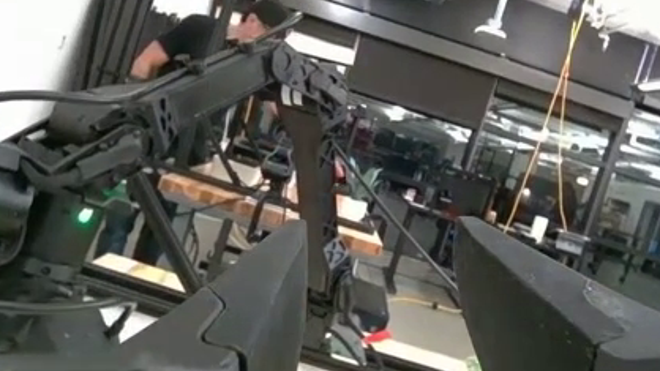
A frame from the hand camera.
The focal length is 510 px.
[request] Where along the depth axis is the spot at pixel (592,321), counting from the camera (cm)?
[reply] 6.5 centimeters
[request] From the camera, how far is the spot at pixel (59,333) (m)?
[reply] 0.392 meters
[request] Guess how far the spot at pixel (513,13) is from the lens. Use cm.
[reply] 374.7 centimeters
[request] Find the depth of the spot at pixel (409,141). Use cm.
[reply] 370.3 centimeters
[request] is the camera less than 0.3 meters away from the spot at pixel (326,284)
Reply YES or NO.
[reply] NO
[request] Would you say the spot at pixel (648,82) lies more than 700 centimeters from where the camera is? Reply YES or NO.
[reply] NO
